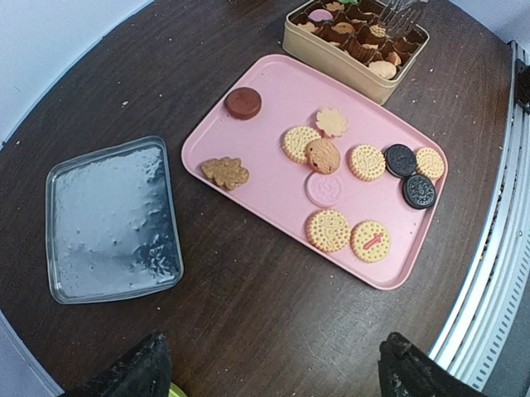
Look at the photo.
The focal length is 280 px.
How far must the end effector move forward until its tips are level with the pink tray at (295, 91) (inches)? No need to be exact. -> 13 inches
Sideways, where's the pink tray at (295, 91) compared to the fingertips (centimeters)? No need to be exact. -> 3 centimeters to the right
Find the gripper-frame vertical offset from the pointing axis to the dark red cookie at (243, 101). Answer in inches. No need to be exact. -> 3 inches up
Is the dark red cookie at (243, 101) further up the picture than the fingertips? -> yes
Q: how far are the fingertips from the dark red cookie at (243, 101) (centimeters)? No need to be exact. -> 30 centimeters
